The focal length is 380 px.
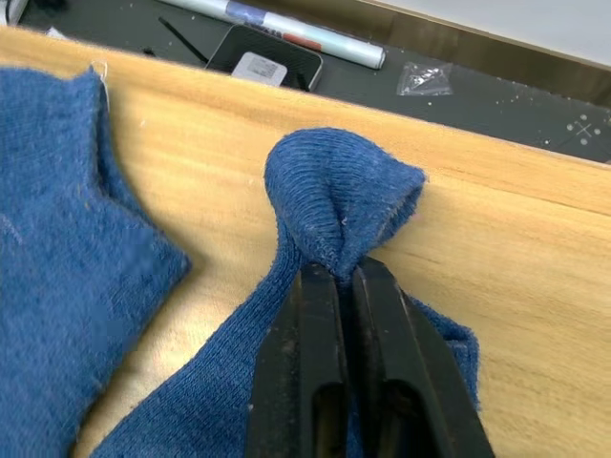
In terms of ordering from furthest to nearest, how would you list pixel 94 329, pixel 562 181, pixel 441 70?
pixel 441 70 > pixel 562 181 > pixel 94 329

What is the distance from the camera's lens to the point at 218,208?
4.73 inches

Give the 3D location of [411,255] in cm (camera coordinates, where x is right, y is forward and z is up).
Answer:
(3.1, 10.8, -0.9)

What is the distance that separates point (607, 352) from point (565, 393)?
0.060ft

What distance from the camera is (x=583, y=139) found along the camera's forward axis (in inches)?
31.29

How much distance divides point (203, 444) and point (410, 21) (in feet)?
2.950

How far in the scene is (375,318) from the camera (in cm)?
7.1

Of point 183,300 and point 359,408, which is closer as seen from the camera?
point 359,408

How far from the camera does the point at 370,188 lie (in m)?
0.100

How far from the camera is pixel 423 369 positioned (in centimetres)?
6.2

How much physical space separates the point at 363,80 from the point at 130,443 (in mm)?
846

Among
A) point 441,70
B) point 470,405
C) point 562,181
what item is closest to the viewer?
point 470,405

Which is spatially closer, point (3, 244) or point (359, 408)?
point (359, 408)

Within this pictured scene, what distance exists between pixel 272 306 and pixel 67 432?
0.062m

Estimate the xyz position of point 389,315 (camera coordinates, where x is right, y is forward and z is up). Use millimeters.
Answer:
(16, 72, -17)

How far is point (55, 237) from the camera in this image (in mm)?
106

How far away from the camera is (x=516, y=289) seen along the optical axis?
0.371ft

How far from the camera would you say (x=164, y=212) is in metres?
0.120

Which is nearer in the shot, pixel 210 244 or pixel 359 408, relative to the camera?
pixel 359 408

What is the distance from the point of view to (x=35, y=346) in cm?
9.7

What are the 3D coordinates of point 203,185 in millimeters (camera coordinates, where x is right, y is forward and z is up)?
(-34, 123, 13)

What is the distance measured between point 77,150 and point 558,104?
0.967 m

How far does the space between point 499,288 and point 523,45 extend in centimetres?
83.5
